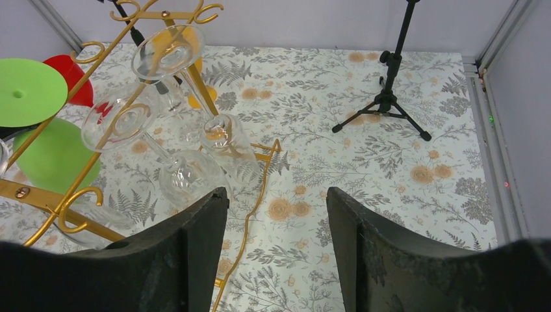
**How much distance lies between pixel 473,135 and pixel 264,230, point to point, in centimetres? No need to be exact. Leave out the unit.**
46

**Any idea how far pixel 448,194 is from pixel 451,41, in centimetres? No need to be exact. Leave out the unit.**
40

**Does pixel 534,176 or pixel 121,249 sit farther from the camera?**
pixel 534,176

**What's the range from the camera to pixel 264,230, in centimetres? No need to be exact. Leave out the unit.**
52

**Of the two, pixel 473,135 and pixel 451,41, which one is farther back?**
pixel 451,41

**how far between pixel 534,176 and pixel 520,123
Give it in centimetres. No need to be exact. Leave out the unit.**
12

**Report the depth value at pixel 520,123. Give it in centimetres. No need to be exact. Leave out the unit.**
55

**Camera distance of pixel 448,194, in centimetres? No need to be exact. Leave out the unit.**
51

